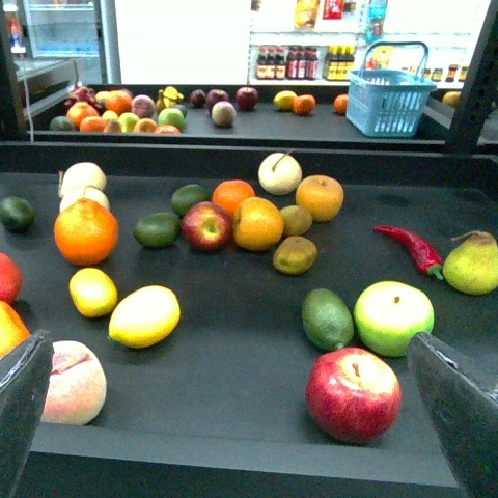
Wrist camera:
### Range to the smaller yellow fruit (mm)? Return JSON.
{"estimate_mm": 539}

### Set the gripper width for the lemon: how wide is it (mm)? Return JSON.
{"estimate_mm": 68}

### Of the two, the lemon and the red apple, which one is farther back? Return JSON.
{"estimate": "lemon"}

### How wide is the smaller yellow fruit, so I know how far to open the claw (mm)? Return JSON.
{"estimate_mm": 59}

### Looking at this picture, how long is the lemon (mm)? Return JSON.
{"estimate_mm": 95}

